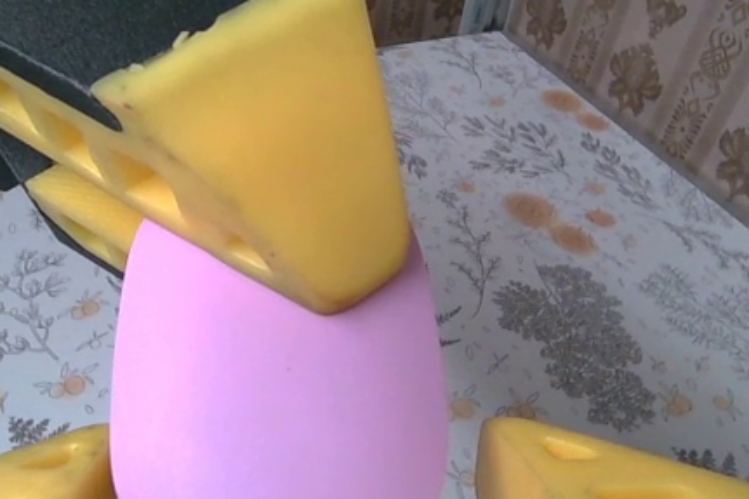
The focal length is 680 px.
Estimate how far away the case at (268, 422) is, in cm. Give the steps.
Actual size ~ 3.9 cm
Opposite edges: (111, 410), (447, 436)
Apparent size = sqrt((447 - 111)**2 + (436 - 410)**2) = 337 px
Distance = focal length * actual size / apparent size = 680 * 3.9 / 337 = 7.9 cm
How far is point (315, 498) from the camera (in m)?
0.07
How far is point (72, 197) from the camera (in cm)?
11.4
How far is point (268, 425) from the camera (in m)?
0.08
